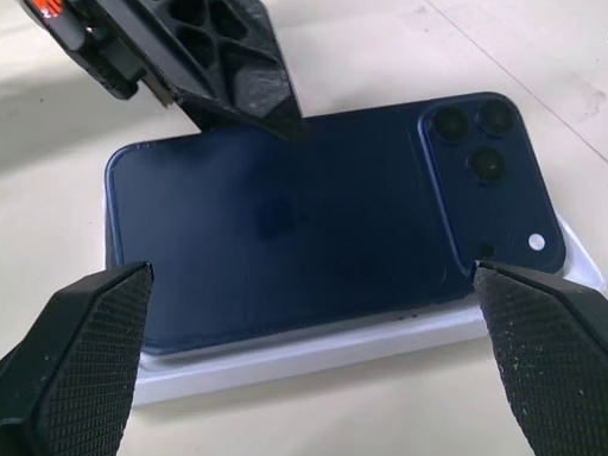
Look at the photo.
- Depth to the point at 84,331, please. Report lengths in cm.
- Seen from the camera, the point at 84,331 lies at a depth of 6.5 cm.
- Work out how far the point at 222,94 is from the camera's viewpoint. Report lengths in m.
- The camera sees the point at 222,94 at a depth of 0.116 m.
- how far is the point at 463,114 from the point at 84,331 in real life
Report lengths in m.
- The segment joining the point at 84,331 and the point at 463,114 has a length of 0.162 m.
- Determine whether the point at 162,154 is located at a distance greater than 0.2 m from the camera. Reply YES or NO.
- NO.
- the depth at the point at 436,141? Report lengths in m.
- From where the picture was taken, the point at 436,141 is about 0.179 m away.
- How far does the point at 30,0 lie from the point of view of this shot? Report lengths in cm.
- Looking through the camera, the point at 30,0 is about 13.0 cm away.
